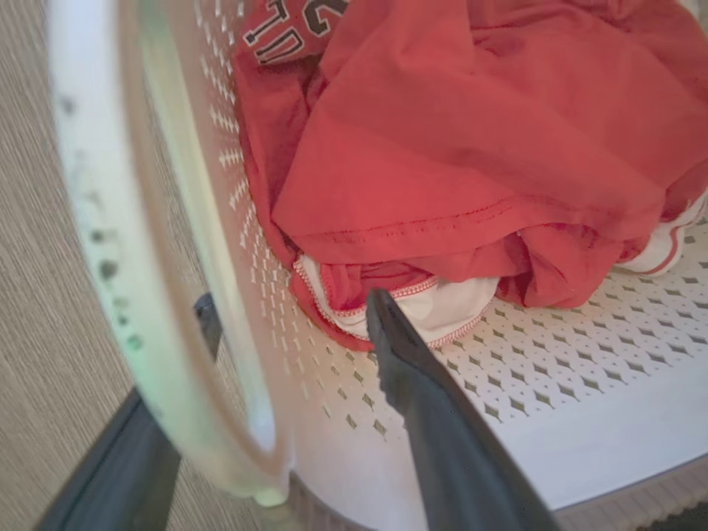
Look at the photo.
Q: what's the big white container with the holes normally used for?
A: holding laundry
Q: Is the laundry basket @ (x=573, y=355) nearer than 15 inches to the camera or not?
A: yes
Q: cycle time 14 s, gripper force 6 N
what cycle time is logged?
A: The logged cycle time is 14 s.
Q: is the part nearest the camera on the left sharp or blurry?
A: blurry
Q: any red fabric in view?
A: yes, there is
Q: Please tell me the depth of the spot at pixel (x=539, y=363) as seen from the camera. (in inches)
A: 7.1
